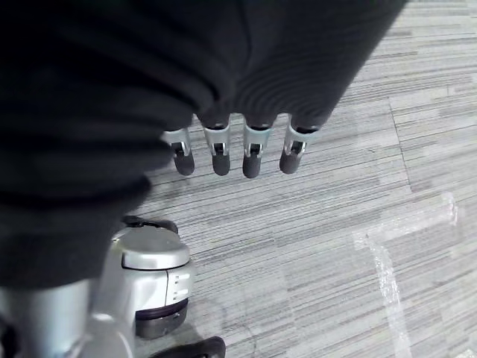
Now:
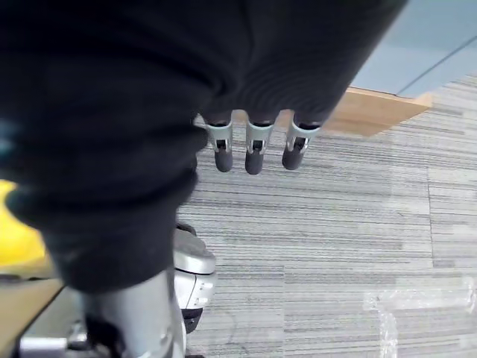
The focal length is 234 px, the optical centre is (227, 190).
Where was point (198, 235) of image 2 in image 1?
[180, 227]
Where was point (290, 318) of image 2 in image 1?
[290, 277]
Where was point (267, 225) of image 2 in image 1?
[247, 198]
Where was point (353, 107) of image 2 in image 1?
hidden
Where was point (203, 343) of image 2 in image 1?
[214, 324]
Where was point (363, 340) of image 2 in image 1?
[361, 277]
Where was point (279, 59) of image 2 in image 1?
on the gripper
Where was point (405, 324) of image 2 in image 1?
[396, 251]
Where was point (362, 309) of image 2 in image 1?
[354, 249]
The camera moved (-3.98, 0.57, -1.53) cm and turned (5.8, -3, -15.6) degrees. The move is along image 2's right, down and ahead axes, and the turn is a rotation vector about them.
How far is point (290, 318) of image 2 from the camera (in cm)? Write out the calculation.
Same point in image 1: (290, 277)
Lens distortion: small
Without the rotation = (290, 277) rotated by (-5.8, 3, 15.6) degrees = (276, 323)
Shift in x = 276 − 290 = -14 px
Pixels from centre = 276 − 227 = 49 px
Depth = (focal length × move right − pixels from centre × move ahead) / shift = (234 × (-3.98) − 49 × (-1.53)) / (-14) = (-931.32 − (-74.97)) / (-14) = -856.35 / (-14) = 61.2 cm
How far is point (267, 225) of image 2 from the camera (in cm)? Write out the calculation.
Same point in image 1: (247, 198)
Lens distortion: small
Without the rotation = (247, 198) rotated by (-5.8, 3, 15.6) degrees = (253, 229)
Shift in x = 253 − 267 = -14 px
Pixels from centre = 253 − 227 = 26 px
Depth = (focal length × move right − pixels from centre × move ahead) / shift = (234 × (-3.98) − 26 × (-1.53)) / (-14) = (-931.32 − (-39.78)) / (-14) = -891.54 / (-14) = 63.7 cm
